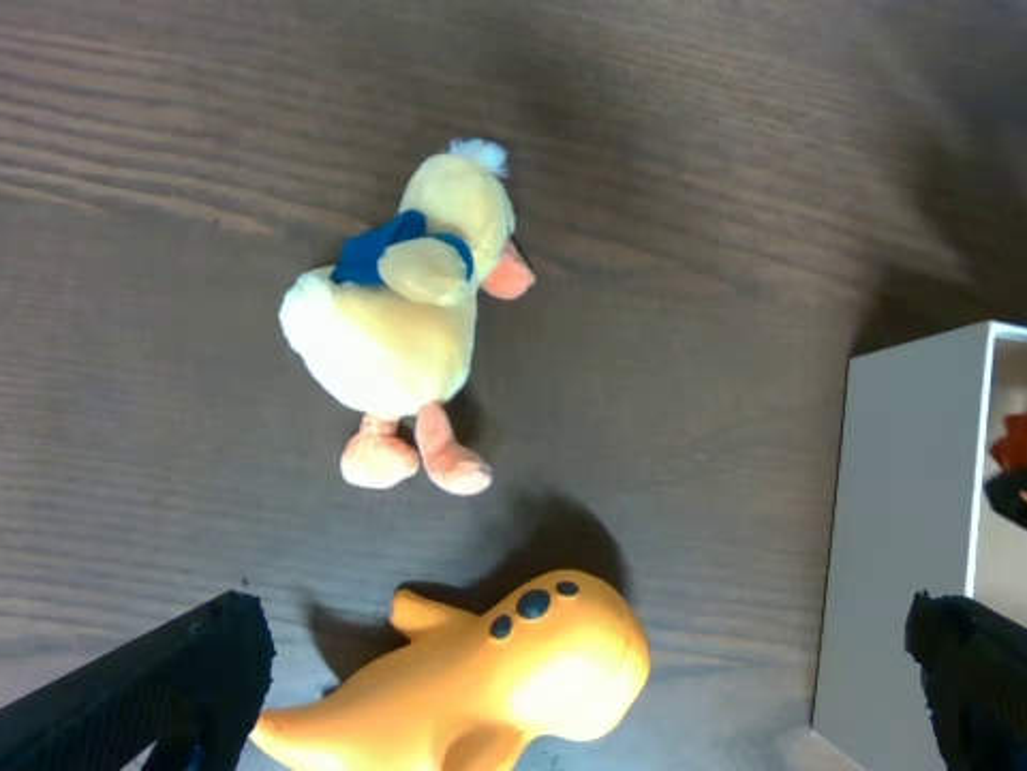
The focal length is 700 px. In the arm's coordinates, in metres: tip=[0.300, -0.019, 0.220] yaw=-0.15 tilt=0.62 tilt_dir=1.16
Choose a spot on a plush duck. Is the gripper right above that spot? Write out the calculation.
Plush duck: pixel (379, 311)
Spot straight below the gripper: (490, 530)
Error right in the image ~ -0.047 m
Error up in the image ~ 0.085 m
Image right, in the arm's axes = (cos(yaw), sin(yaw)) = (cos(-0.15), sin(-0.15)) = (0.989, -0.149)
Image up, in the arm's axes = (-sin(yaw), cos(yaw)) = (0.149, 0.989)
Move = error right * image right + error up * image up = -0.047 * (0.989, -0.149) + 0.085 * (0.149, 0.989) = (-0.034, 0.091) m
Target = tip + move = (0.300, -0.019) + (-0.034, 0.091) = (0.266, 0.072) m
Length of the move = sqrt((-0.034)**2 + 0.091**2) = 0.097 m
Lined up (within 0.02 m)? 0.097 >= 0.02, so no
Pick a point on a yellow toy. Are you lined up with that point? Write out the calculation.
Yellow toy: pixel (523, 673)
Spot straight below the gripper: (490, 530)
Error right in the image ~ 0.010 m
Error up in the image ~ -0.049 m
Image right, in the arm's axes = (cos(yaw), sin(yaw)) = (cos(-0.15), sin(-0.15)) = (0.989, -0.149)
Image up, in the arm's axes = (-sin(yaw), cos(yaw)) = (0.149, 0.989)
Move = error right * image right + error up * image up = 0.010 * (0.989, -0.149) + (-0.049) * (0.149, 0.989) = (0.003, -0.050) m
Target = tip + move = (0.300, -0.019) + (0.003, -0.050) = (0.303, -0.069) m
Length of the move = sqrt(0.003**2 + (-0.050)**2) = 0.050 m
Lined up (within 0.02 m)? 0.050 >= 0.02, so no
